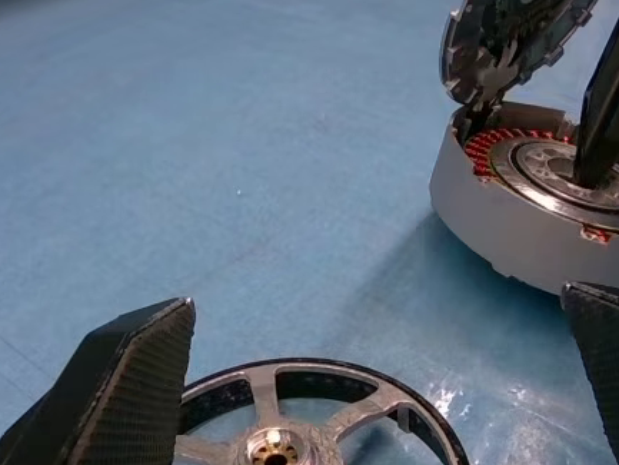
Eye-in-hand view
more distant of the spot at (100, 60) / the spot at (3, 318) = spot at (100, 60)
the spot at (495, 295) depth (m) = 0.19
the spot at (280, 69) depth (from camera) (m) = 0.33
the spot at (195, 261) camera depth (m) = 0.20
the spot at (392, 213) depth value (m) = 0.22
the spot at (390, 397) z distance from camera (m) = 0.14
